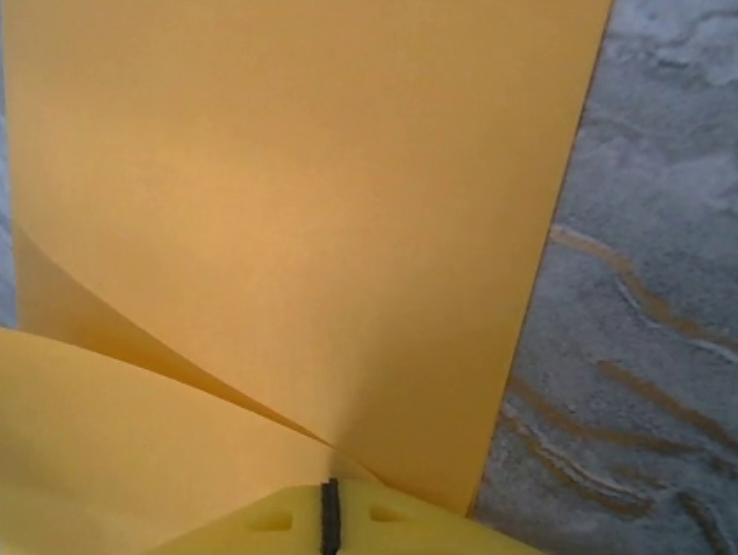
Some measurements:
From the camera, how far is pixel (361, 149)? (in inches)
Answer:
3.2
From the camera, how far is pixel (724, 536)? (in inches)
Answer:
2.7
From the camera, how far is pixel (149, 356)? (in inches)
Answer:
4.4
From the camera, how far is pixel (268, 186)? (in inches)
Answer:
3.5
From the camera, how far is pixel (27, 456)? (in inches)
Answer:
5.4
From the camera, how far is pixel (30, 480)? (in inches)
Answer:
5.5
I'm checking: pixel (102, 363) further than 2.5 in from the camera? (Y/N)
Answer:
Y
How far from pixel (30, 480) is pixel (27, 456)? (in inches)
Answer:
0.2
